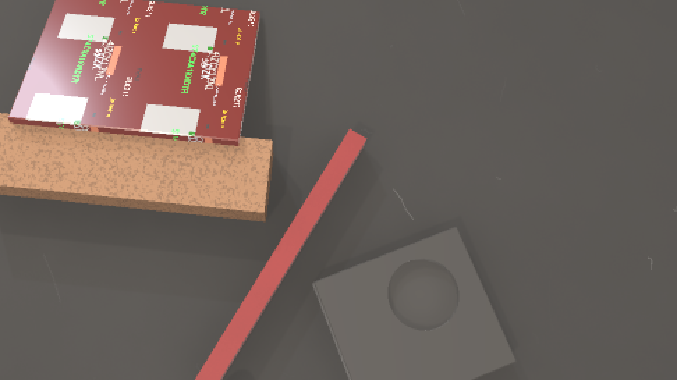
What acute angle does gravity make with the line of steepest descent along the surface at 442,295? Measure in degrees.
90

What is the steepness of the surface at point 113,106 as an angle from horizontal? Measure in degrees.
20

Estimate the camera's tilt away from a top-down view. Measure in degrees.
12

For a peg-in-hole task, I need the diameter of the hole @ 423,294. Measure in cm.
3.2

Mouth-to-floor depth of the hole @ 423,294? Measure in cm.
0.5

